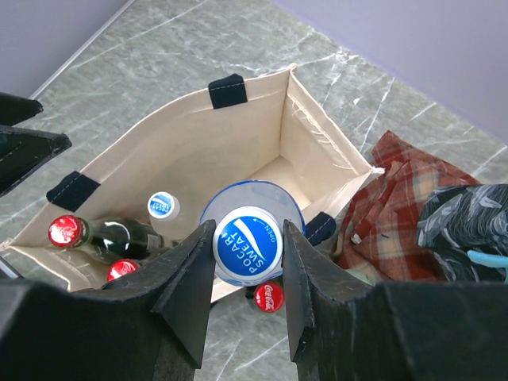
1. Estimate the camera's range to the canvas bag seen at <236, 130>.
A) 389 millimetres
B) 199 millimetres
A
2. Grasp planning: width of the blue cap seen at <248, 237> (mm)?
29 millimetres.
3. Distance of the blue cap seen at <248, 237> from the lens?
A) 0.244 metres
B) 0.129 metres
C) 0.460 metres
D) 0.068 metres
B
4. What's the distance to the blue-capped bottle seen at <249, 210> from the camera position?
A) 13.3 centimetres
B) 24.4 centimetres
A
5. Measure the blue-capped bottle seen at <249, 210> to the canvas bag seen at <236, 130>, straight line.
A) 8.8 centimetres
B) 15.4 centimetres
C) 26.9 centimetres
C
